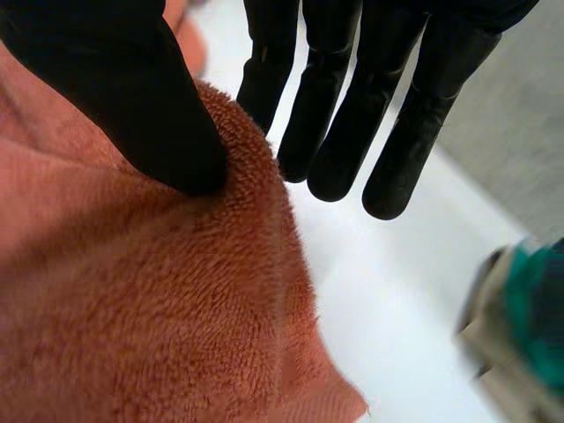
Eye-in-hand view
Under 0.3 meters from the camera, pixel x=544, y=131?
no
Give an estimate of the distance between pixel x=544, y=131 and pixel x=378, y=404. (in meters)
0.564 meters
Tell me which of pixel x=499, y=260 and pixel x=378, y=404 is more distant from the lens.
pixel x=499, y=260
